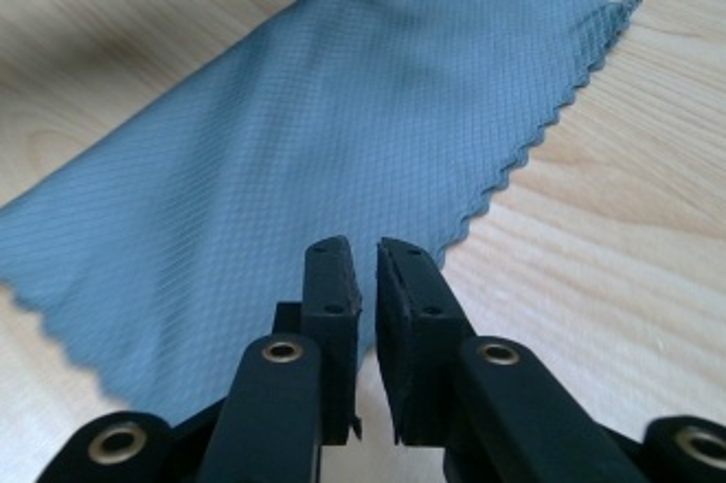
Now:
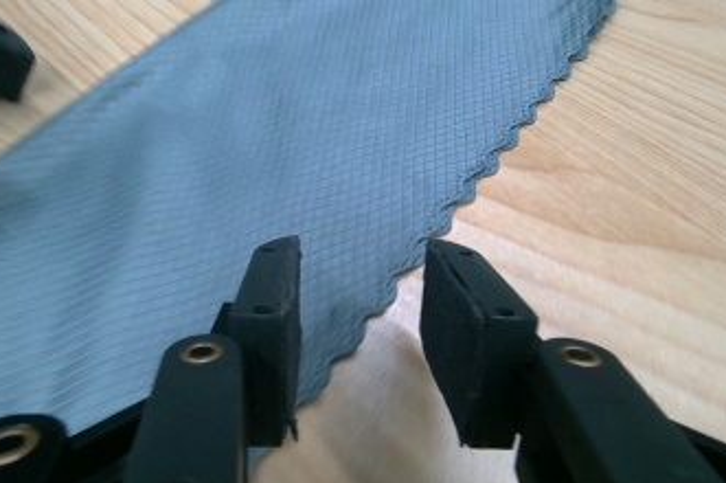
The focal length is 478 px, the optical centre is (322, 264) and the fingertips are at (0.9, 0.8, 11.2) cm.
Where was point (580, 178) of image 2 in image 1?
[599, 170]
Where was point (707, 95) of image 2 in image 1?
[710, 100]
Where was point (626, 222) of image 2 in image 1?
[639, 207]
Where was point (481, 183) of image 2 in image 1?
[513, 173]
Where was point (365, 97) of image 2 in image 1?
[410, 100]
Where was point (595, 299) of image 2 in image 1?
[613, 269]
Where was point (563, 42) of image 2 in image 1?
[582, 54]
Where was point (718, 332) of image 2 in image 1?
[719, 297]
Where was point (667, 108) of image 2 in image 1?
[676, 111]
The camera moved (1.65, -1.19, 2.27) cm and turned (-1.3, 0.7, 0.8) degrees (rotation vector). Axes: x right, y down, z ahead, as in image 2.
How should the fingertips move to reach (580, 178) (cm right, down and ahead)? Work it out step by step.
In image 1: (599, 170)
Lens distortion: small
With the camera's turn undone = (599, 170) rotated by (1.3, -0.7, -0.8) degrees = (591, 156)
Shift in y = 156 - 178 = -22 px
Pixels from centre = 156 - 264 = -108 px
Depth = (focal length * move down - pixels from centre * move ahead) / shift = (478 * (-1.19) - (-108) * 2.27) / (-22) = (-568.82 - (-245.16)) / (-22) = -323.66 / (-22) = 14.7 cm
Right of the camera = (x - centre x) * depth / focal length = (580 - 322) * 14.7 / 478 = 7.9 cm
Down from the camera = (y - centre y) * depth / focal length = (178 - 264) * 14.7 / 478 = -2.6 cm
From the fingertips = (right, down, depth) - fingertips = (7.9, -2.6, 14.7) - (0.9, 0.8, 11.2) = (7.0, -3.4, 3.5) cm
Would closing now pinch that exact spot? no
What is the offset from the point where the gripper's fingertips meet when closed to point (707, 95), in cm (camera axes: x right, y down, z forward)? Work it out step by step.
In image 1: (710, 100)
Lens distortion: small, but the shift is too small to rely on once the turn is undone
Depth by eye ≈ 15.9 cm
Right of the camera ≈ 13.0 cm
Down from the camera ≈ -5.7 cm
From the fingertips = (right, down, depth) - fingertips = (13.0, -5.7, 15.9) - (0.9, 0.8, 11.2) = (12.1, -6.5, 4.7) cm
Would closing now pinch that exact spot? no
